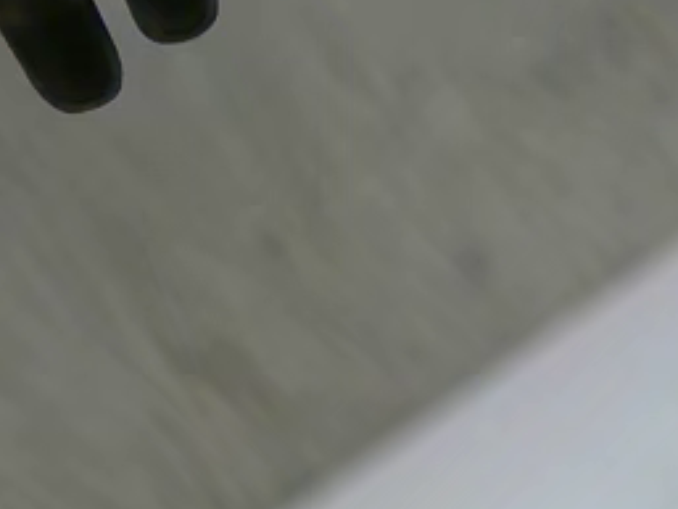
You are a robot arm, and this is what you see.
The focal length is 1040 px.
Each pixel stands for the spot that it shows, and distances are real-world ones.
what is distance between the spot at pixel (x=531, y=17) and the spot at pixel (x=286, y=112)
A rough figure will do. Don't use digits.
=> nineteen centimetres
Taking depth into account, what's the distance between the spot at pixel (x=394, y=370) and the spot at pixel (x=637, y=494)? A rough figure will do. Don't use digits.
=> twenty-seven centimetres
camera distance: the spot at pixel (x=637, y=494) less than the spot at pixel (x=96, y=117)? Yes or no?
=> yes
distance camera the spot at pixel (x=286, y=112)
A rough figure will do. Don't use digits.
=> sixty-five centimetres
Who is nearer to the camera, the spot at pixel (x=170, y=354) or the spot at pixel (x=531, y=17)?
=> the spot at pixel (x=170, y=354)
What distance separates the spot at pixel (x=394, y=370) from the camera? A rough figure will do. Don't use digits.
=> sixty-seven centimetres
